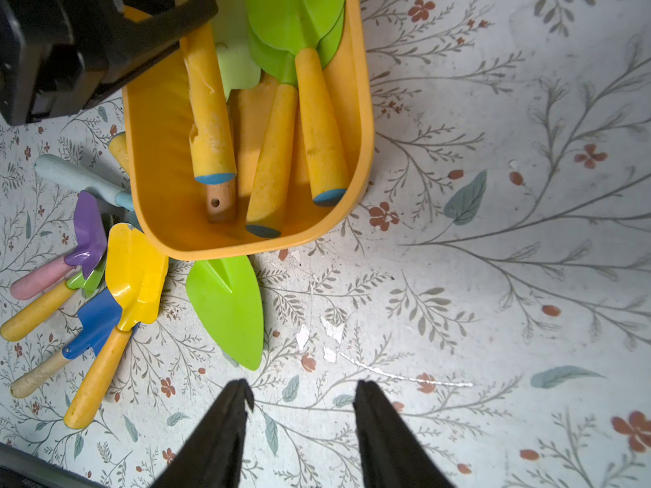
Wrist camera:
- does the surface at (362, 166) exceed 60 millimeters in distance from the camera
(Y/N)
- Y.
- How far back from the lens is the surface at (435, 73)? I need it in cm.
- 18 centimeters.
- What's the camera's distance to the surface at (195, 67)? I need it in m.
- 0.15 meters.
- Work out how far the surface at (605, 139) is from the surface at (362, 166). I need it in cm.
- 14 centimeters.
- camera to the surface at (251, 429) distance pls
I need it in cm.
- 23 centimeters.
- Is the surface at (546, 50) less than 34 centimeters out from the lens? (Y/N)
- Y.
